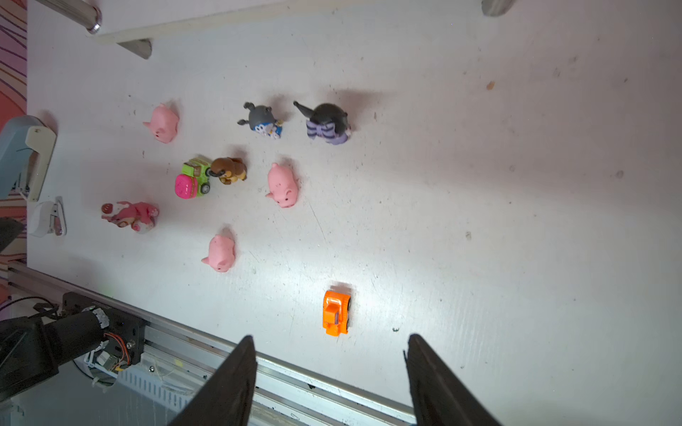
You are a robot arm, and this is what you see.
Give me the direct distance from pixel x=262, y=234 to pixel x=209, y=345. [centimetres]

roughly 19 centimetres

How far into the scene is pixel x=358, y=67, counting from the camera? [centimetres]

roughly 27 centimetres

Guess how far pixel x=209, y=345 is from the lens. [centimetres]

roughly 36 centimetres

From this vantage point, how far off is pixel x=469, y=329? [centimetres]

roughly 25 centimetres

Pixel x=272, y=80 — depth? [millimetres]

roughly 307 millimetres

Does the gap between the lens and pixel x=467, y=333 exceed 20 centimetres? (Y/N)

Y

